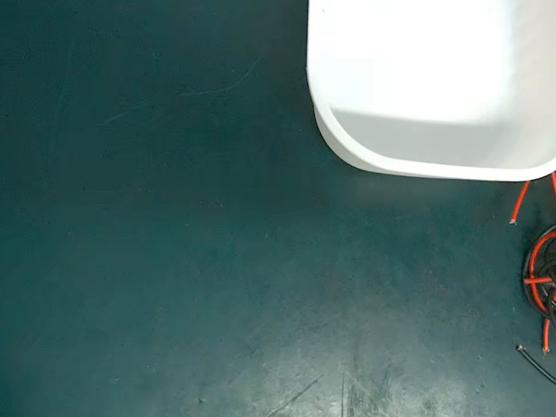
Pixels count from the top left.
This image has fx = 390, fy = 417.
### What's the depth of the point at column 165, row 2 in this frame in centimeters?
approximately 26.7 cm

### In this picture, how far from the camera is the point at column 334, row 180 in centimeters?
approximately 25.7 cm

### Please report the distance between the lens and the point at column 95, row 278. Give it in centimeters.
approximately 25.0 cm

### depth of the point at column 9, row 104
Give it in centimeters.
approximately 26.0 cm

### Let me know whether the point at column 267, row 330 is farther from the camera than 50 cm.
no

